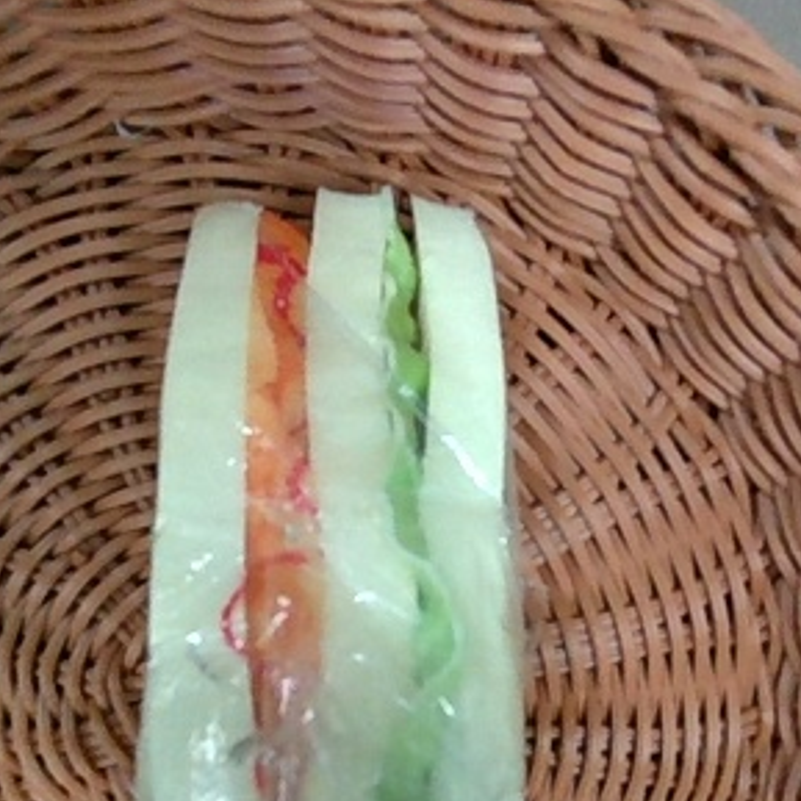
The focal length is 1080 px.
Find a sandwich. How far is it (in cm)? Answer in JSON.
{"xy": [336, 663], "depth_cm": 12.6}
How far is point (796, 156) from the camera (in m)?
0.16
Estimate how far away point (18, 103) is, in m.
0.18
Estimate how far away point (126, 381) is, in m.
0.20
